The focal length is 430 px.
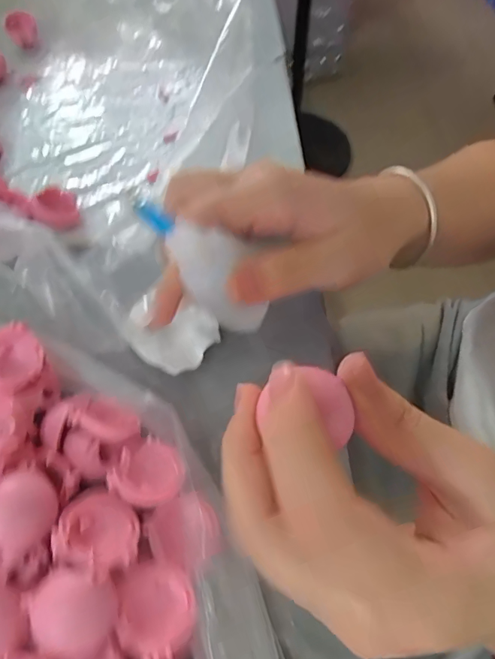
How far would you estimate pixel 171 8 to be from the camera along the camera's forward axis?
40.4 centimetres

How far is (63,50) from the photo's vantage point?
1.316ft

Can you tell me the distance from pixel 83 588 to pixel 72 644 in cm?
1.7

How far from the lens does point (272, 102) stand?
1.279 ft

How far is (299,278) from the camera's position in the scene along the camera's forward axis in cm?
18.8

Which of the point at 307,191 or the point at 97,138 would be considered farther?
the point at 97,138

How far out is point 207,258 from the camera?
0.582 ft

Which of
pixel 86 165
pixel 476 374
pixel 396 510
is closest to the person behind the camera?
pixel 396 510

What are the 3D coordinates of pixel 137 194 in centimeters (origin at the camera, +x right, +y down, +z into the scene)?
(-7.7, -9.3, 30.1)

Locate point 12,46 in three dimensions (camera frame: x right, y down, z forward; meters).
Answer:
(-0.211, -0.253, 0.390)

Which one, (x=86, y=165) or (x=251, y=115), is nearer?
(x=86, y=165)

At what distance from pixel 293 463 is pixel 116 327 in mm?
151

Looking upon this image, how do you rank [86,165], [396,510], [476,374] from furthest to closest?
1. [476,374]
2. [86,165]
3. [396,510]

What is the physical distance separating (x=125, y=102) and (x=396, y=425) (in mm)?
335

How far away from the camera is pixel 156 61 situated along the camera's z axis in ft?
1.279

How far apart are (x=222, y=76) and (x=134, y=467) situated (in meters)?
0.299

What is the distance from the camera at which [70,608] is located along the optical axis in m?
0.141

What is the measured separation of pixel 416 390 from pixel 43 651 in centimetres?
31.9

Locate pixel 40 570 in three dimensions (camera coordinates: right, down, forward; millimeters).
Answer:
(-79, 92, 157)

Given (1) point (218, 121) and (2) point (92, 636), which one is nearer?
(2) point (92, 636)

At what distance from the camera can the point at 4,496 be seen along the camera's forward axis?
15.3 centimetres

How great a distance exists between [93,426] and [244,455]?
0.284 feet

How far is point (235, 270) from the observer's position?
18.1cm
